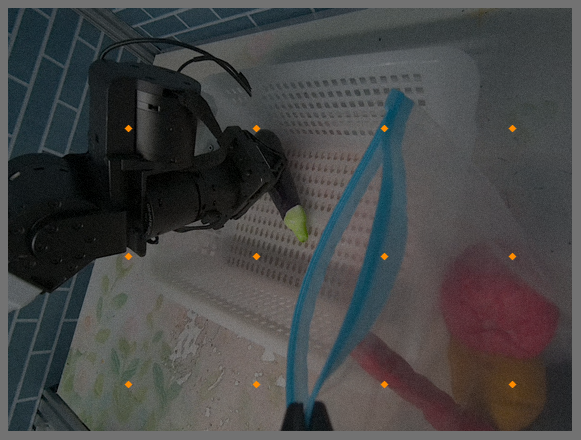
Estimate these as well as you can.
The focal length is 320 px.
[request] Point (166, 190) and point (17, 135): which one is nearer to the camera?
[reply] Going with point (166, 190).
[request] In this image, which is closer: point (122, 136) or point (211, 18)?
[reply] Point (122, 136), it seems.
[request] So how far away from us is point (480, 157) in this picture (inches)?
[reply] Close to 12.9 in.
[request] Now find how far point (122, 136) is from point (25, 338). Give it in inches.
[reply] Somewhere around 25.9 in.
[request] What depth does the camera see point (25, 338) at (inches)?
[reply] Approximately 25.5 in.
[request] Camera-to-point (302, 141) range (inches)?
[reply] Somewhere near 17.8 in.
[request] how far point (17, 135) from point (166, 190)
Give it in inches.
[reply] 21.7 in or so.
